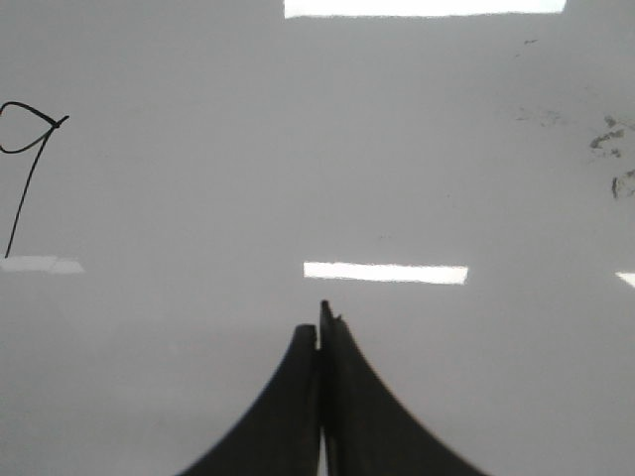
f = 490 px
Q1. what is distance of the point at [575, 433] to the camera
Measure in centimetres.
A1. 31.1

Q2. I want to know how far the point at [157, 217] is from the point at [209, 423]. Measure in centimetres.
A2. 14.4

Q3. What distance is the point at [170, 73] from the camera at? Measure in centimetres.
A3. 36.2

Q4. What's the distance to the point at [342, 336] from the camera position? Measure in centimetres.
A4. 10.4

Q5. Is the point at [157, 217] more distant from the camera than 20 centimeters?
A5. yes

Q6. What's the depth of the point at [533, 392] in this frame? Measure in centimetres.
A6. 31.6

Q7. What is the distance between the camera and the point at [309, 414]? Measure in centimetres.
A7. 7.8

Q8. Length of the straight line joining the point at [342, 336] and the point at [309, 414]? Measure in centimetres.
A8. 2.8

